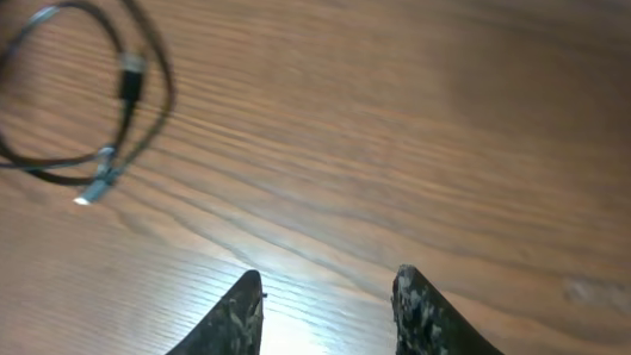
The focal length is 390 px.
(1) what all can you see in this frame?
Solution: A black cable with metal-tipped plugs, a brown wood-grain surface, and two dark gripper fingers at the bottom edge.
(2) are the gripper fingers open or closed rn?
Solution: open
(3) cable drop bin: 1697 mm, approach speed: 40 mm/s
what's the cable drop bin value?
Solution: The cable drop bin is set to 1697 mm.
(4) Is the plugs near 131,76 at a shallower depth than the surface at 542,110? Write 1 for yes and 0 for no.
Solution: 0
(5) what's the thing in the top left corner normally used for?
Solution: connecting or charging devices
